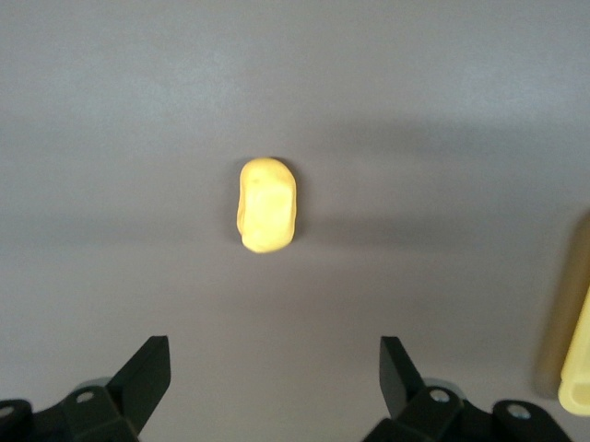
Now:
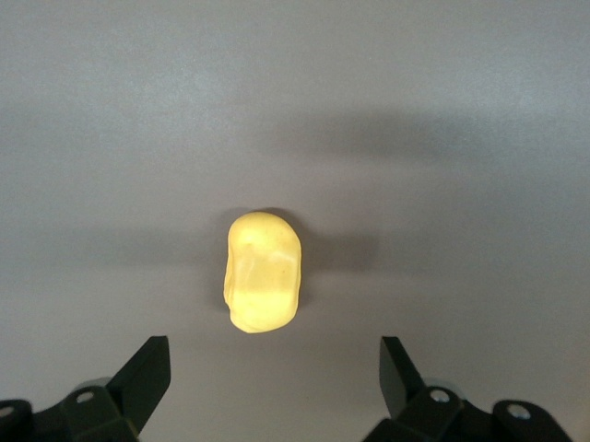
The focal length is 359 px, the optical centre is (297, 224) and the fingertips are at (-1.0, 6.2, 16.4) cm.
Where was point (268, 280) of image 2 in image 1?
[270, 207]
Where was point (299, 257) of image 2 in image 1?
[294, 190]
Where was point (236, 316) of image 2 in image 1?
[246, 236]
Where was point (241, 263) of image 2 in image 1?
[250, 195]
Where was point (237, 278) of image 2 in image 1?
[247, 206]
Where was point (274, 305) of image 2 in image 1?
[275, 226]
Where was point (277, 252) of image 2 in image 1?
[277, 185]
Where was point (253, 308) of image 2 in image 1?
[259, 229]
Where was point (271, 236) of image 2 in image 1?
[273, 173]
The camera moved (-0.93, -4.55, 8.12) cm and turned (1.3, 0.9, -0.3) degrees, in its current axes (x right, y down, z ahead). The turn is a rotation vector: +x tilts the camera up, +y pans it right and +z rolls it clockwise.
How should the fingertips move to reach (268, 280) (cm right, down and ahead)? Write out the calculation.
Match in image 1: (270, 207)
Lens distortion: small
Without the rotation = (270, 207) rotated by (-1.3, -0.9, 0.3) degrees = (264, 215)
Disparity in y = 215 - 280 = -65 px
Pixels from centre = 215 - 224 = -9 px
Depth = (focal length * move down - pixels from centre * move ahead) / disparity = (359 * (-4.55) - (-9) * 8.12) / (-65) = (-1633.45 - (-73.08)) / (-65) = -1560.37 / (-65) = 24.0 cm
Right of the camera = (x - centre x) * depth / focal length = (268 - 297) * 24.0 / 359 = -1.9 cm
Down from the camera = (y - centre y) * depth / focal length = (280 - 224) * 24.0 / 359 = 3.7 cm
Offset = (right, down, depth) - fingertips = (-1.9, 3.7, 24.0) - (-1.0, 6.2, 16.4) = (-0.9, -2.5, 7.6) cm
Between the fingers? no
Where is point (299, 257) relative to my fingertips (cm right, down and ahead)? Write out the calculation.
Match in image 1: (294, 190)
Lens distortion: small
Without the rotation = (294, 190) rotated by (-1.3, -0.9, 0.3) degrees = (289, 198)
Disparity in y = 198 - 257 = -59 px
Pixels from centre = 198 - 224 = -26 px
Depth = (focal length * move down - pixels from centre * move ahead) / disparity = (359 * (-4.55) - (-26) * 8.12) / (-59) = (-1633.45 - (-211.12)) / (-59) = -1422.33 / (-59) = 24.1 cm
Right of the camera = (x - centre x) * depth / focal length = (299 - 297) * 24.1 / 359 = 0.1 cm
Down from the camera = (y - centre y) * depth / focal length = (257 - 224) * 24.1 / 359 = 2.2 cm
Offset = (right, down, depth) - fingertips = (0.1, 2.2, 24.1) - (-1.0, 6.2, 16.4) = (1.1, -4.0, 7.7) cm
Between the fingers? no
